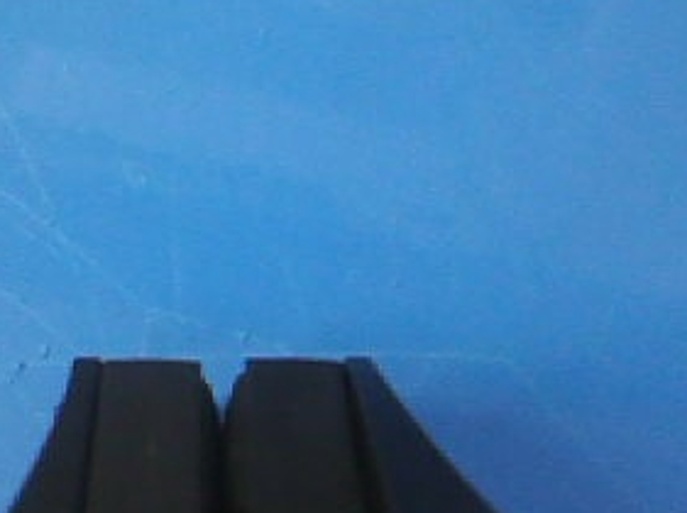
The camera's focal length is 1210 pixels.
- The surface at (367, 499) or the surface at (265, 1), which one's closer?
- the surface at (367, 499)
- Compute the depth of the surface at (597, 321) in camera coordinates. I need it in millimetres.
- 165 mm
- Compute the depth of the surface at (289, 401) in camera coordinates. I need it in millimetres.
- 102 mm
